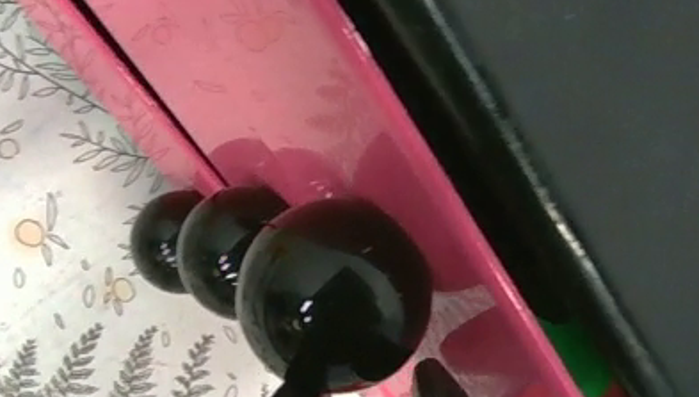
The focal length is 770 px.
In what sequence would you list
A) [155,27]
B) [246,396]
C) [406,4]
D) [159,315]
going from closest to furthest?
[406,4]
[246,396]
[155,27]
[159,315]

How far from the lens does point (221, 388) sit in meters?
0.269

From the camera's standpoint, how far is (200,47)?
0.142 metres

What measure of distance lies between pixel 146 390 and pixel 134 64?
0.400 feet

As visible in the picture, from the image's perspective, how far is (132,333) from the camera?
25.7 centimetres

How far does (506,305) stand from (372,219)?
0.027 metres

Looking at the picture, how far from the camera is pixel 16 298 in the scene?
24.1 cm

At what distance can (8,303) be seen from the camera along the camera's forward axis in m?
0.240

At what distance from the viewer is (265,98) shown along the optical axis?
134 mm

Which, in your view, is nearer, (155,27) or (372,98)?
(372,98)

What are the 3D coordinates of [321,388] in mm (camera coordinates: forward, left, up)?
(125, 5, -31)

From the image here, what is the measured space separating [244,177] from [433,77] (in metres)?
0.083

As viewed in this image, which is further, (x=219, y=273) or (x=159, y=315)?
(x=159, y=315)

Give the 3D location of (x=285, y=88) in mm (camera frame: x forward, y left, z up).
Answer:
(124, 10, 17)

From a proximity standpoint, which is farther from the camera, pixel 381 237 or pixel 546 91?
pixel 381 237

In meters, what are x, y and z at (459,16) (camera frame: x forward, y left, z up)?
(0.094, -0.013, 0.021)

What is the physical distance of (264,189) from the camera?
0.538ft

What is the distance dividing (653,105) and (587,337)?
3.4cm

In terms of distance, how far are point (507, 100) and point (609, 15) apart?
2.0 cm

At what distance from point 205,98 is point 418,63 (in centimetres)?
7.2

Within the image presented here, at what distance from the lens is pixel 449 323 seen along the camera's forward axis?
0.129 metres

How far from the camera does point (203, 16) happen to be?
0.132 metres

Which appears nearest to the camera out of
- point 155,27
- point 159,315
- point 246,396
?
point 246,396
